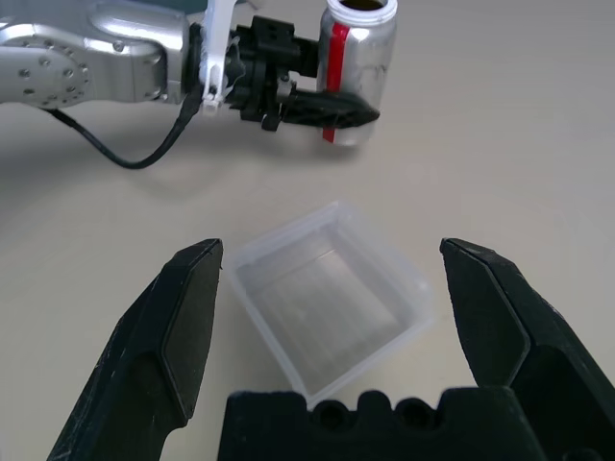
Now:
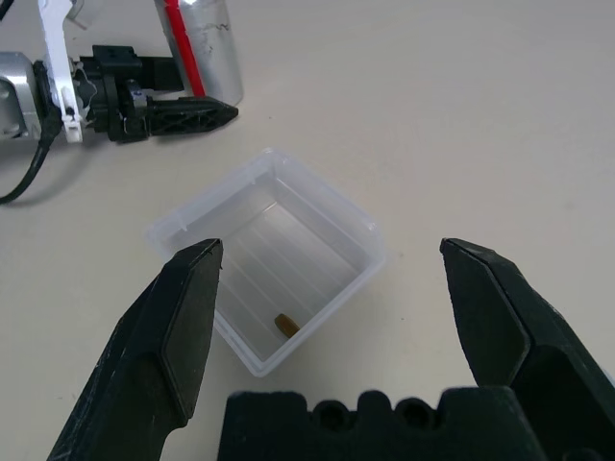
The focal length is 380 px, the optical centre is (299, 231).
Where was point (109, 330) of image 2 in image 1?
hidden
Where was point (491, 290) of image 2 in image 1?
on the gripper
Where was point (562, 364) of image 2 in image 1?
on the gripper
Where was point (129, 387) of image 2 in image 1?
on the gripper
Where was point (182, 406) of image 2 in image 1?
on the gripper
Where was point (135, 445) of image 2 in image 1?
on the gripper
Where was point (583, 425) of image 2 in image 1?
on the gripper
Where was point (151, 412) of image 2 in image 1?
on the gripper
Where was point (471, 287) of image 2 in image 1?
on the gripper
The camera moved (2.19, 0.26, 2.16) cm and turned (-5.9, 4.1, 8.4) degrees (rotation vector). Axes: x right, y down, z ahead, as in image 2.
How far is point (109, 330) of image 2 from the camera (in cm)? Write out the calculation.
In image 1: hidden, so can't triangulate
Depth ≈ 24.4 cm
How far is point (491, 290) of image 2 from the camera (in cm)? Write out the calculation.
In image 1: it moves with the camera, so can't triangulate
Depth ≈ 9.3 cm
